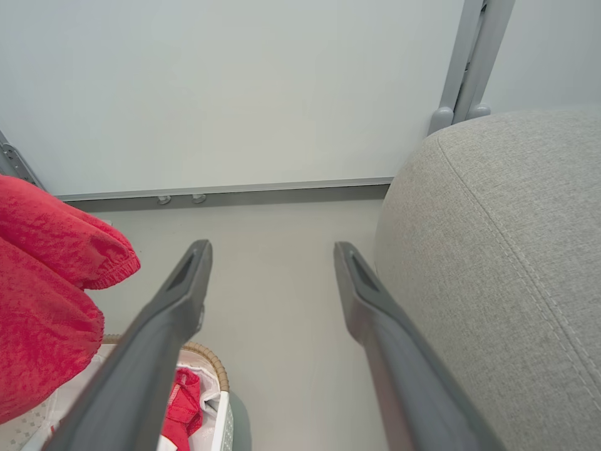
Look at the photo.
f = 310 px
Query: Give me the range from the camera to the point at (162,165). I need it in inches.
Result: Estimated at 26.9 in.
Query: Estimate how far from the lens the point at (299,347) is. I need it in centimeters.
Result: It's about 52.2 cm away.
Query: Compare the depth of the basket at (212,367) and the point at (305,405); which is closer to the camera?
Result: That would be the basket at (212,367).
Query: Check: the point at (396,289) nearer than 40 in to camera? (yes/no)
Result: yes
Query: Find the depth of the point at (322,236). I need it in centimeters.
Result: It's 70.2 cm away.
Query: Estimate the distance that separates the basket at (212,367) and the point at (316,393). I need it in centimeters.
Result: My estimate is 18.1 cm.
